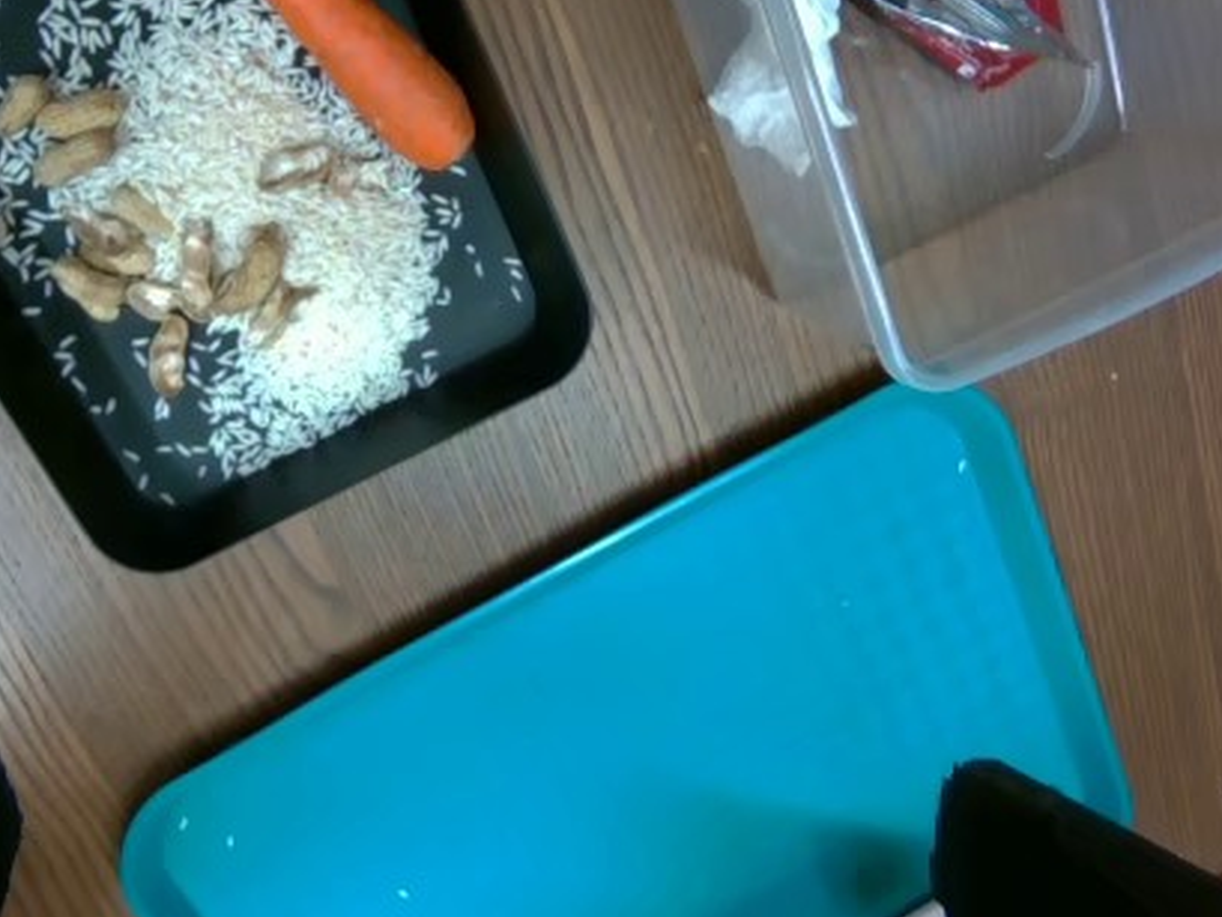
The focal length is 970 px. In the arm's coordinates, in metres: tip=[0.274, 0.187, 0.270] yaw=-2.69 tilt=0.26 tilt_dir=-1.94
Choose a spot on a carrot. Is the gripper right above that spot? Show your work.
Carrot: at (392, 79)
Where the gripper would land: (333, 344)
Error right in the picture ≈ 0.020 m
Error up in the picture ≈ 0.088 m
Picture right, in the arm's axes = (cos(yaw), sin(yaw)) = (cos(-2.69), sin(-2.69)) = (-0.900, -0.436)
Picture up, in the arm's axes = (-sin(yaw), cos(yaw)) = (0.436, -0.900)
Move = error right * picture right + error up * picture up = 0.020 * (-0.900, -0.436) + 0.088 * (0.436, -0.900) = (0.020, -0.088) m
Target = tip + move = (0.274, 0.187) + (0.020, -0.088) = (0.294, 0.099) m
Distance to move = sqrt(0.020^2 + (-0.088)^2) = 0.090 m
Lined up (within 0.02 m)? 0.090 >= 0.02, so no
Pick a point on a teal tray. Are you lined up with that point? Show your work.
Teal tray: at (605, 796)
Where the gripper would land: (333, 344)
Error right in the picture ≈ 0.112 m
Error up in the picture ≈ -0.207 m
Picture right, in the arm's axes = (cos(yaw), sin(yaw)) = (cos(-2.69), sin(-2.69)) = (-0.900, -0.436)
Picture up, in the arm's axes = (-sin(yaw), cos(yaw)) = (0.436, -0.900)
Move = error right * picture right + error up * picture up = 0.112 * (-0.900, -0.436) + (-0.207) * (0.436, -0.900) = (-0.191, 0.137) m
Target = tip + move = (0.274, 0.187) + (-0.191, 0.137) = (0.083, 0.324) m
Distance to move = sqrt((-0.191)^2 + 0.137^2) = 0.235 m
Lined up (within 0.02 m)? 0.235 >= 0.02, so no
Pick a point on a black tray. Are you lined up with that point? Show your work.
Black tray: at (159, 512)
Where the gripper would land: (333, 344)
Error right in the picture ≈ -0.065 m
Error up in the picture ≈ -0.062 m
Picture right, in the arm's axes = (cos(yaw), sin(yaw)) = (cos(-2.69), sin(-2.69)) = (-0.900, -0.436)
Picture up, in the arm's axes = (-sin(yaw), cos(yaw)) = (0.436, -0.900)
Move = error right * picture right + error up * picture up = -0.065 * (-0.900, -0.436) + (-0.062) * (0.436, -0.900) = (0.031, 0.084) m
Target = tip + move = (0.274, 0.187) + (0.031, 0.084) = (0.305, 0.271) m
Distance to move = sqrt(0.031^2 + 0.084^2) = 0.090 m
Lined up (within 0.02 m)? 0.090 >= 0.02, so no
